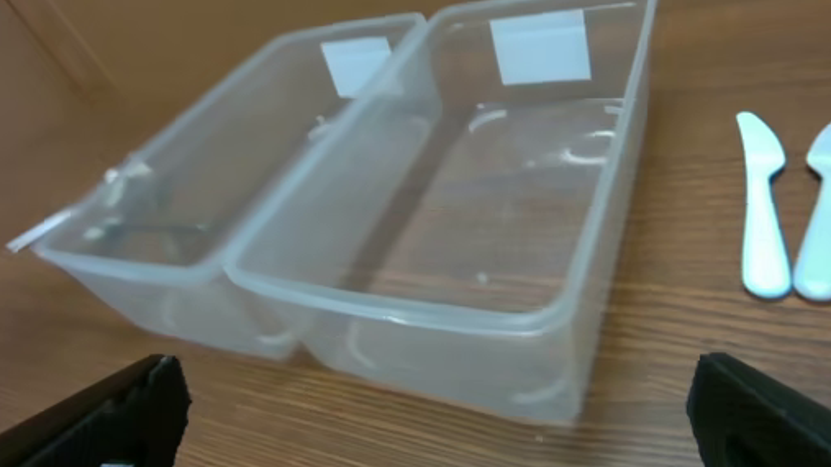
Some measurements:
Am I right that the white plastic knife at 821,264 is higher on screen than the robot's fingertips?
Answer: Yes.
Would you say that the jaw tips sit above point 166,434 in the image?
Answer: Yes.
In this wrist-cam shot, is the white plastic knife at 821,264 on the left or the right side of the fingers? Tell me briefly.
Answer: Right for the white plastic knife at 821,264.
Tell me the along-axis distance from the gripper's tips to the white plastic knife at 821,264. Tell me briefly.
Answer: Approx. 16.5 centimetres.
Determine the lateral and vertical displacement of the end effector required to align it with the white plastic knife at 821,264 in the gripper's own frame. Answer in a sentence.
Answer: Go 20.5 centimetres to the right and 8.5 centimetres down.
